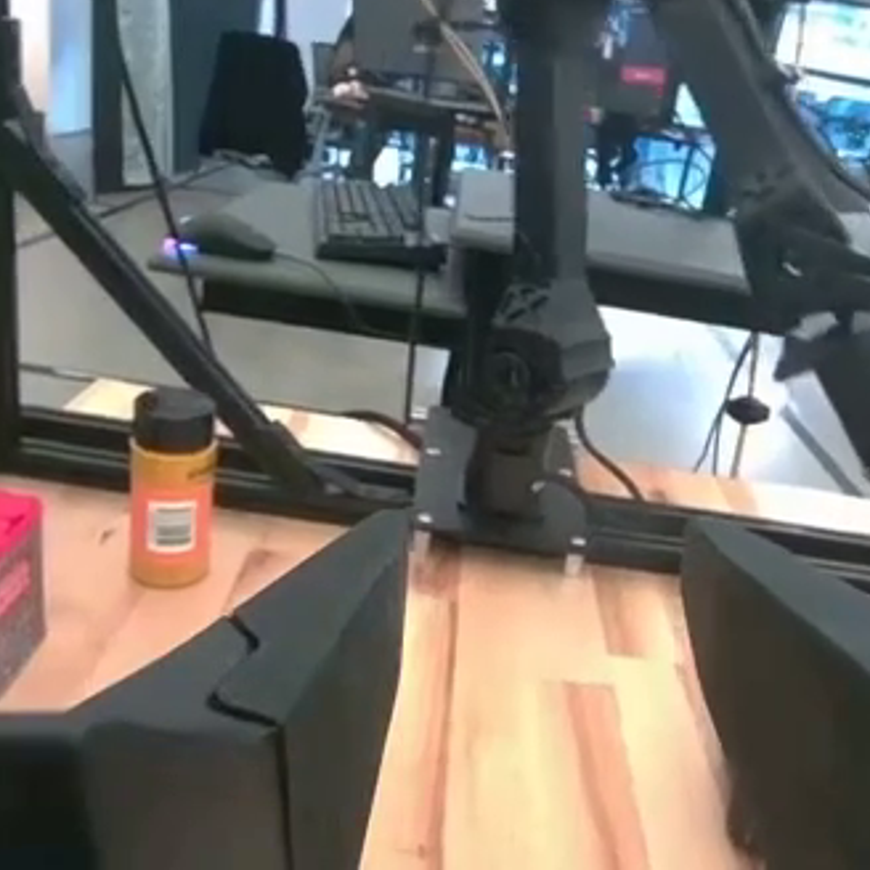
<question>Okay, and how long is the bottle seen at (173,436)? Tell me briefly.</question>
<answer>Roughly 11.6 cm.</answer>
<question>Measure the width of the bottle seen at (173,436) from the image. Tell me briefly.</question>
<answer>My estimate is 4.5 cm.</answer>
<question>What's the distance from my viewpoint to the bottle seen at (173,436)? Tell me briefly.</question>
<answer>I'd estimate 47.8 cm.</answer>
